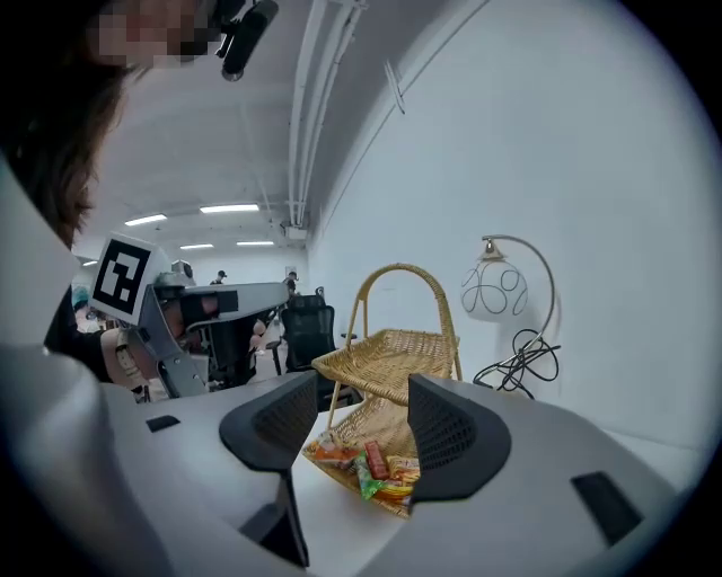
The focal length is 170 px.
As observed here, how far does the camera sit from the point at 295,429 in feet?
0.22

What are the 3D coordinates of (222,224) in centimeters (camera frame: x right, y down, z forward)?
(-393.3, -189.2, 386.9)

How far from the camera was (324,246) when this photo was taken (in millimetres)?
2915

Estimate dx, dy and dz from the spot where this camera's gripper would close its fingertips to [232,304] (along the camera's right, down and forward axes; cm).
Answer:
(-11.0, -4.1, 2.7)

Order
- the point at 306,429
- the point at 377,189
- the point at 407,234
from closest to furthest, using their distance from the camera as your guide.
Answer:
1. the point at 306,429
2. the point at 407,234
3. the point at 377,189

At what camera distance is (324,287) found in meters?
3.17

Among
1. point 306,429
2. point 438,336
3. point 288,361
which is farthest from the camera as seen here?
point 288,361

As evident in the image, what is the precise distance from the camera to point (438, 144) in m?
0.51

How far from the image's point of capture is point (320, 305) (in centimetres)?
166.5

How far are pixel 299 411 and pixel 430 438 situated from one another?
66mm

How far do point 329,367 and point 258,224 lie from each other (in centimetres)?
545.7

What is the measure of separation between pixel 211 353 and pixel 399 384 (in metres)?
0.23

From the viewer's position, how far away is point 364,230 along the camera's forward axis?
4.051ft

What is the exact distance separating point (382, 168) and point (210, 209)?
12.167 feet

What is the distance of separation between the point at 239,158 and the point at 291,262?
3.42m

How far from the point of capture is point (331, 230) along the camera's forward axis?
2371mm

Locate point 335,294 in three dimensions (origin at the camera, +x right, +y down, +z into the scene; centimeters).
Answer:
(-35.2, 4.3, 227.2)

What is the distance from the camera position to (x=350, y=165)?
1.46m

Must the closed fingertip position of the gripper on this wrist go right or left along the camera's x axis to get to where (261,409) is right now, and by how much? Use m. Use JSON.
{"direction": "left", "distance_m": 0.030}

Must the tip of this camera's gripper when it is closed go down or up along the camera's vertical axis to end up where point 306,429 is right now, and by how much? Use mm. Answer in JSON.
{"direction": "down", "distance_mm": 24}

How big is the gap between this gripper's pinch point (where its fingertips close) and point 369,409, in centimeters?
32.9

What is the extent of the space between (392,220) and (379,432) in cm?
90.8

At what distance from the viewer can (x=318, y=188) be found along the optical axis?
309.7cm

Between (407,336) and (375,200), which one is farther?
(375,200)

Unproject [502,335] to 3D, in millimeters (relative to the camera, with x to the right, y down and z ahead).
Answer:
(383, 119, 381)

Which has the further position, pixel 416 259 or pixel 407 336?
pixel 416 259
